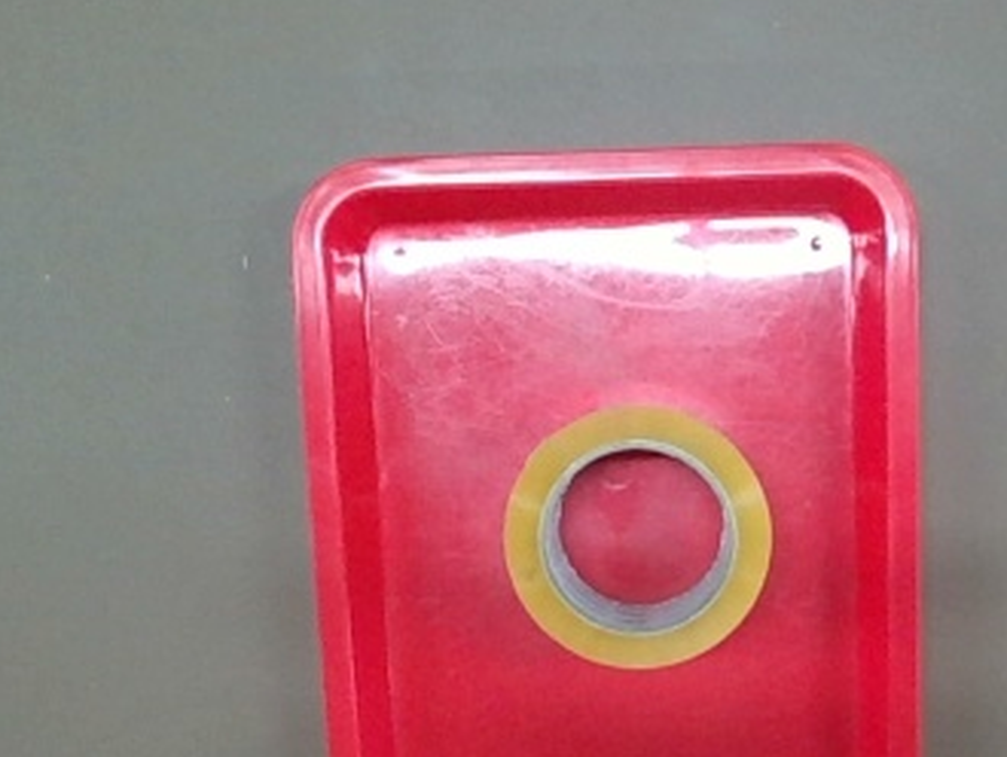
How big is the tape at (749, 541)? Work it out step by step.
Actual size ≈ 11.0 cm
Edge pixels: (639, 407), (639, 670)
Size in pixels = 670 - 407 = 263 px
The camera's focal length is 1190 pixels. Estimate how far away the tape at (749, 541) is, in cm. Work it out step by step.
Distance from the camera = focal length * actual size / size in pixels = 1190 * 11.0 / 263 = 49.8 cm
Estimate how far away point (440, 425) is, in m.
0.54
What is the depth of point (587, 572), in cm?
54.5
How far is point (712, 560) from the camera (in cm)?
54.4
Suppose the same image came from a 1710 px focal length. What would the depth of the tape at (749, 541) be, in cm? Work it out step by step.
Distance from the camera = focal length * actual size / size in pixels = 1710 * 11.0 / 263 = 71.5 cm
